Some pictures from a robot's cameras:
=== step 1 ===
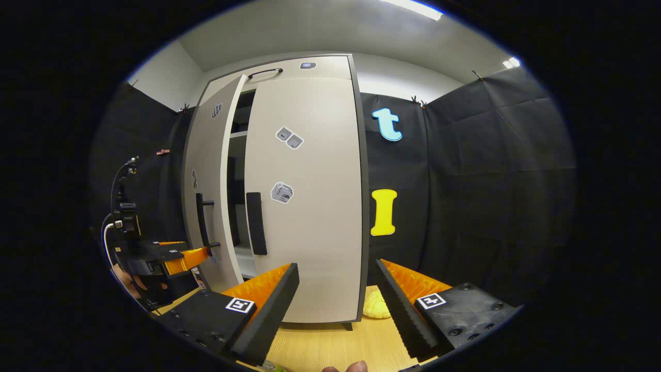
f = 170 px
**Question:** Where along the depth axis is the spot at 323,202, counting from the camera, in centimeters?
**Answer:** 34.5

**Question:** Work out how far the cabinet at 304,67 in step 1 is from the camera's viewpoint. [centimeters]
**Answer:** 36.7

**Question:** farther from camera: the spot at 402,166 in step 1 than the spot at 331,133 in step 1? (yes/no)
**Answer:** yes

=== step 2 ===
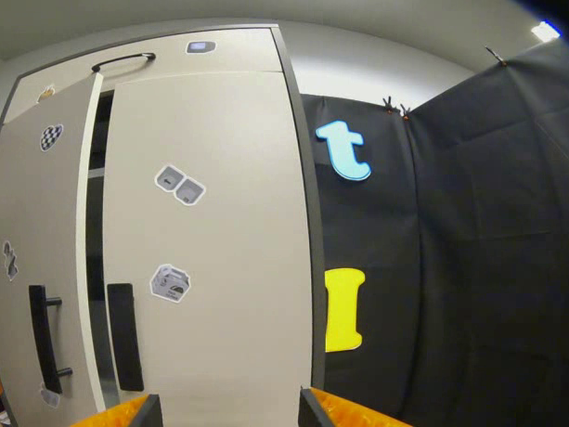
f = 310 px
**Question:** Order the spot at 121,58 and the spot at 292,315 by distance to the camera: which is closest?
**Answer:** spot at 292,315

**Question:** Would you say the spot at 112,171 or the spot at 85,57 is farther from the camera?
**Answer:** spot at 85,57

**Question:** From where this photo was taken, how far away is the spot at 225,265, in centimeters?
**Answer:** 33.3

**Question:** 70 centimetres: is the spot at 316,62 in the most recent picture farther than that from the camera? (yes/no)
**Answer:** yes

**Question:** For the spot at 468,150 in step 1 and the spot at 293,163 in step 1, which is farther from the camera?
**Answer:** spot at 468,150 in step 1

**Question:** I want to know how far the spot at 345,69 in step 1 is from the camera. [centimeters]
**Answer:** 36.5

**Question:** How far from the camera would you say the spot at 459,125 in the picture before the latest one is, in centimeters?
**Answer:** 70.1

